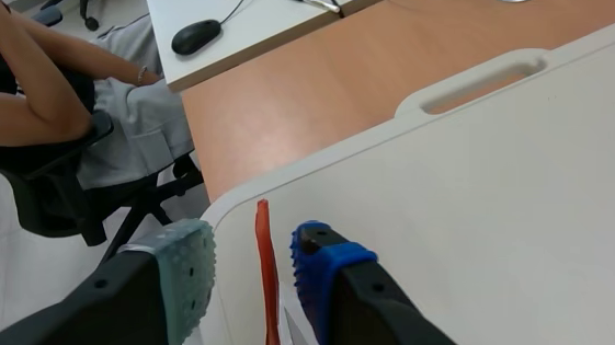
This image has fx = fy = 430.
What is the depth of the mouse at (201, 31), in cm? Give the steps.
Actual span ≈ 10.4 cm
Edges: (173, 50), (218, 21)
Apparent span = √((218 − 173)² + (50 − 21)²) = 54 px
Distance from the camera = focal length × actual span ÷ apparent span = 430 × 10.4 ÷ 54 = 82.8 cm
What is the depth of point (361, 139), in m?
0.345
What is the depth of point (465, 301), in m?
0.266
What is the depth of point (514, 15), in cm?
66.1
